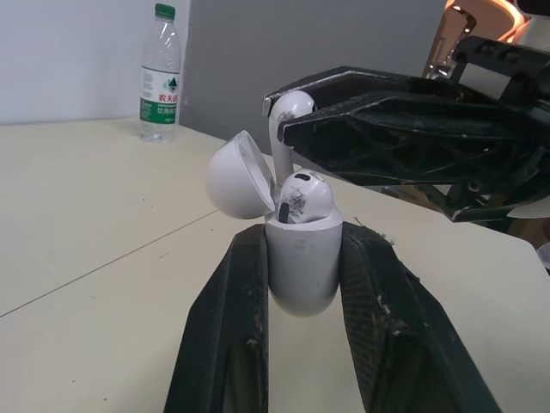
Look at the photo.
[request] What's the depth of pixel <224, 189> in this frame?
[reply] Roughly 0.083 meters from the viewpoint.
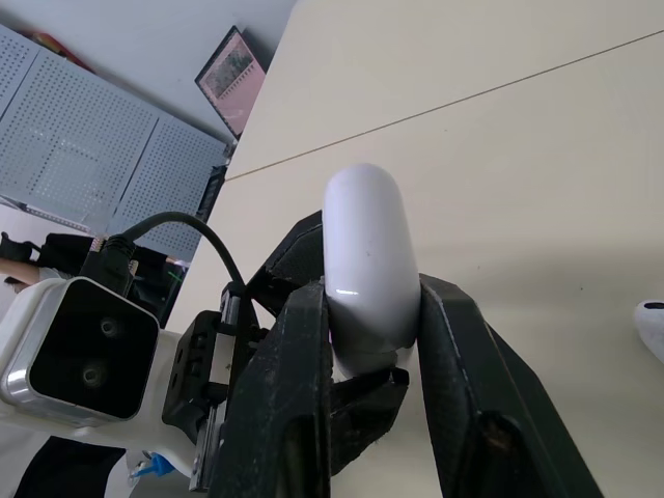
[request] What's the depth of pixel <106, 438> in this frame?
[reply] Roughly 0.148 meters from the viewpoint.
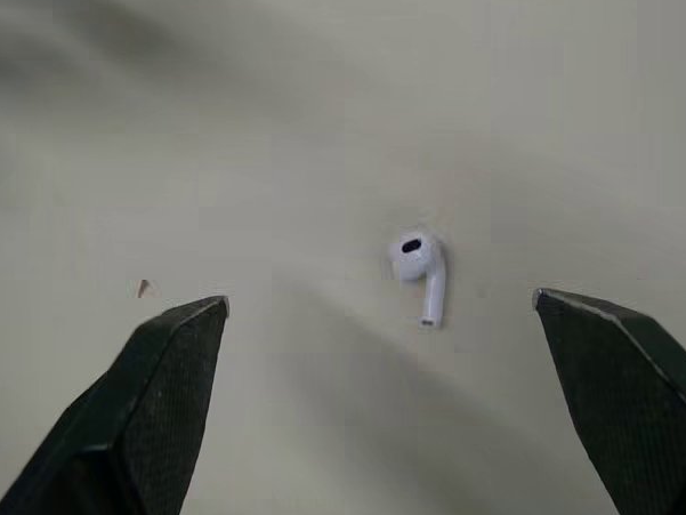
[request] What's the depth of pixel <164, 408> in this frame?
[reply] Roughly 0.068 meters from the viewpoint.
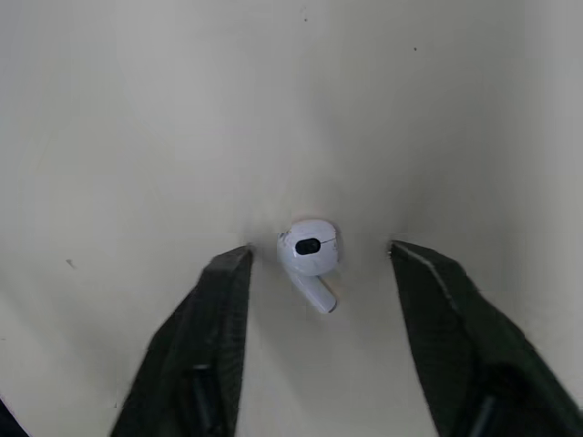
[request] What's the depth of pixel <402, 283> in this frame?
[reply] Roughly 0.092 meters from the viewpoint.
